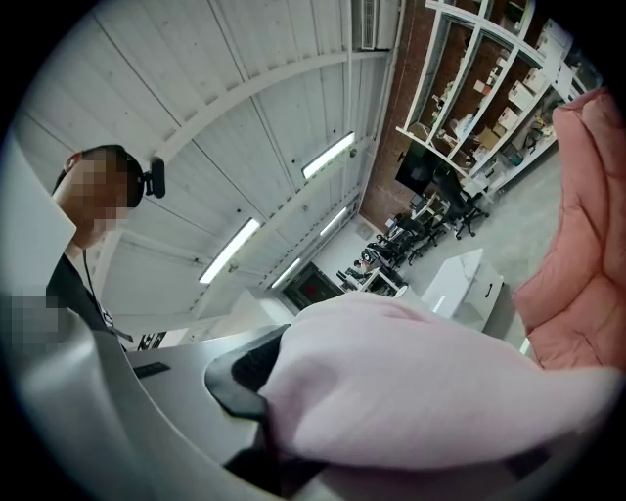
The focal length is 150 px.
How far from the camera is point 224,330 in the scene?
3709 mm

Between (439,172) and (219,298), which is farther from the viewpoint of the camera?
(219,298)

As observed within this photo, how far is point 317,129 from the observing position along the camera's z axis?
213.5cm

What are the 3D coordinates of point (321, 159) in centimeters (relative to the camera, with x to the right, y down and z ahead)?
(8.0, -149.7, 220.1)

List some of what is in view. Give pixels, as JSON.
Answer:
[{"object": "cloth", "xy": [421, 392]}]

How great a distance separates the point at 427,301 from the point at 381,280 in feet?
7.182

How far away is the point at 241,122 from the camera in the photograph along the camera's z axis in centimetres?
127.6

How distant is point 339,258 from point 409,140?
3958 millimetres

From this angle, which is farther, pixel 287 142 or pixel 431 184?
pixel 431 184

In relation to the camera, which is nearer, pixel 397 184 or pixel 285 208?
pixel 285 208

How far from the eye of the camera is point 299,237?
470.4 centimetres

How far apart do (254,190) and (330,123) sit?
1.833 metres

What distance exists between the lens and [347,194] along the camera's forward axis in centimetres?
512.0

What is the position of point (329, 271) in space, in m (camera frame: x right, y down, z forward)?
(0.434, 0.686, 4.993)

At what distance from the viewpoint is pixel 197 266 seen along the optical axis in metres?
2.212

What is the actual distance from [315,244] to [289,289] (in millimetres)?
1937

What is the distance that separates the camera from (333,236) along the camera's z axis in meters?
5.338

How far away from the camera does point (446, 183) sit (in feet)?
5.408
